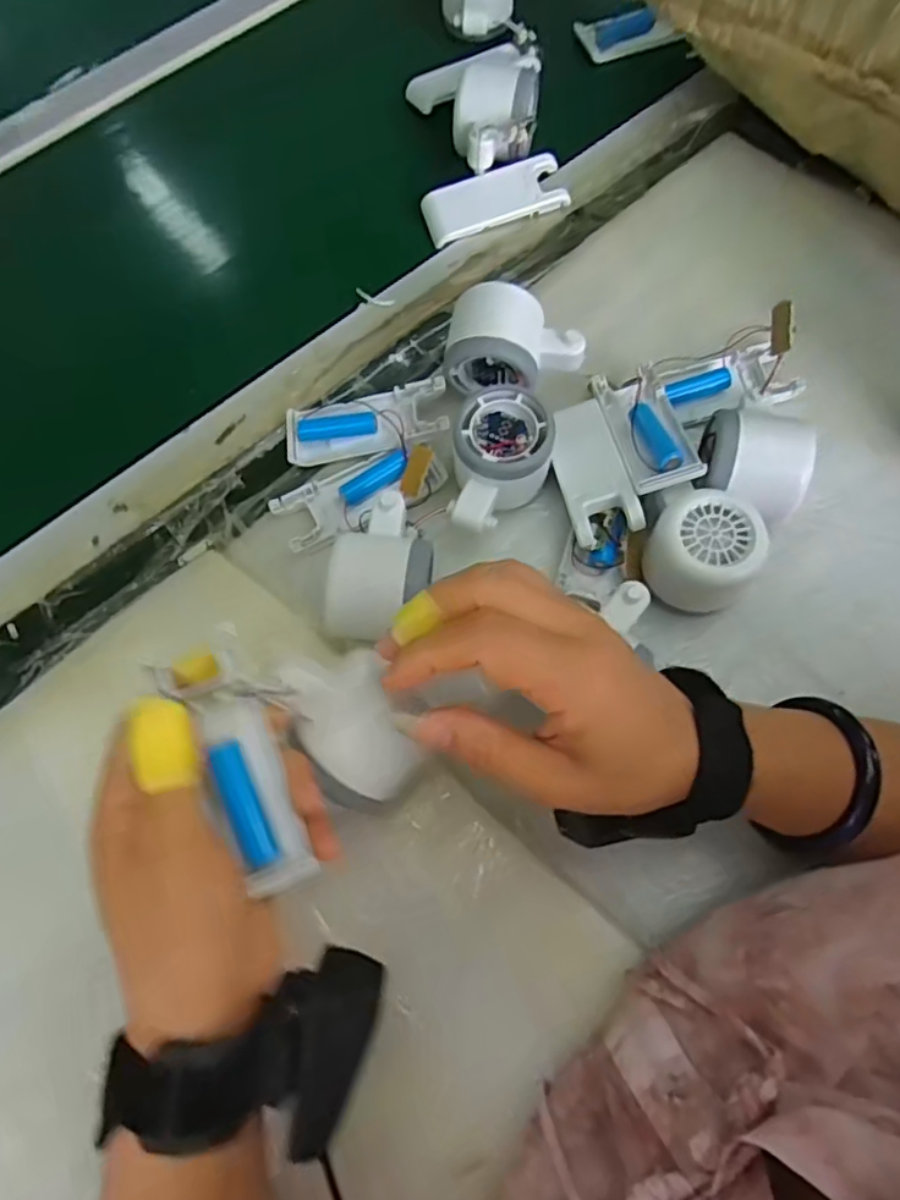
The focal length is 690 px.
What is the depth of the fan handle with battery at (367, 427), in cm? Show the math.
Endpoints: (287, 457), (448, 417)
True size ~ 10.5 cm
Apparent size = sqrt((448 - 287)**2 + (457 - 417)**2) = 166 px
Depth = focal length * true size / apparent size = 690 * 10.5 / 166 = 43.6 cm
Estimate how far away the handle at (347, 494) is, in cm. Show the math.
Endpoints: (291, 541), (446, 479)
True size ~ 10.1 cm
Apparent size = sqrt((446 - 291)**2 + (541 - 479)**2) = 167 px
Depth = focal length * true size / apparent size = 690 * 10.1 / 167 = 41.7 cm
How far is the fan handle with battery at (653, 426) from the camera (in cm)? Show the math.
Endpoints: (599, 375), (652, 493)
True size ~ 7.7 cm
Apparent size = sqrt((652 - 599)**2 + (493 - 375)**2) = 129 px
Depth = focal length * true size / apparent size = 690 * 7.7 / 129 = 41.2 cm
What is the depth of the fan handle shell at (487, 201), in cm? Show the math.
Endpoints: (421, 212), (558, 166)
True size ~ 10.4 cm
Apparent size = sqrt((558 - 421)**2 + (212 - 166)**2) = 145 px
Depth = focal length * true size / apparent size = 690 * 10.4 / 145 = 49.5 cm
